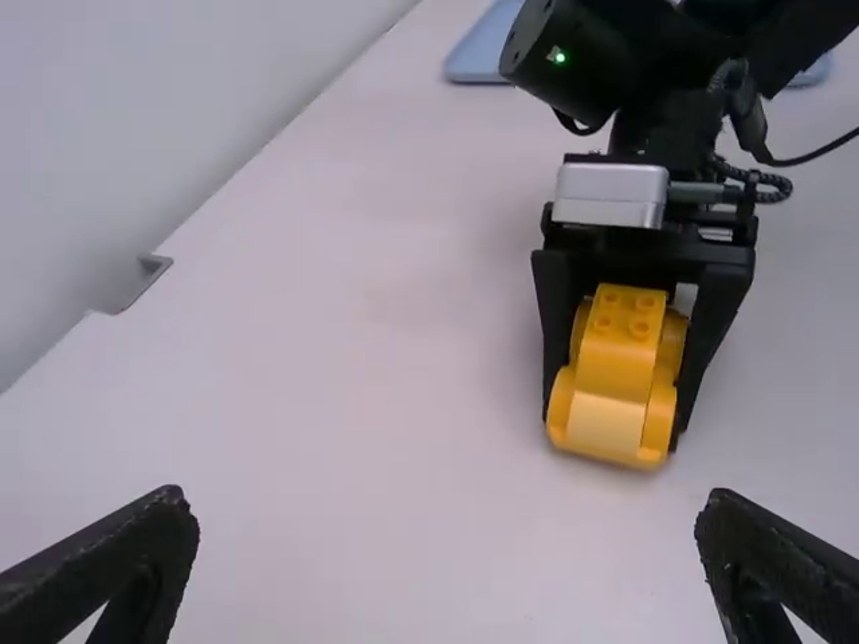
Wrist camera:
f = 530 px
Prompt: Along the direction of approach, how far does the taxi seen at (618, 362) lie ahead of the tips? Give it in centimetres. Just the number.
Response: 13.3

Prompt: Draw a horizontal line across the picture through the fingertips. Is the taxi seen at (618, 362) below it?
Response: No

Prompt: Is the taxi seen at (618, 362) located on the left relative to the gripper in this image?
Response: No

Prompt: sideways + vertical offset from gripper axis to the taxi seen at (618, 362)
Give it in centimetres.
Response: 7.8 right and 4.5 down

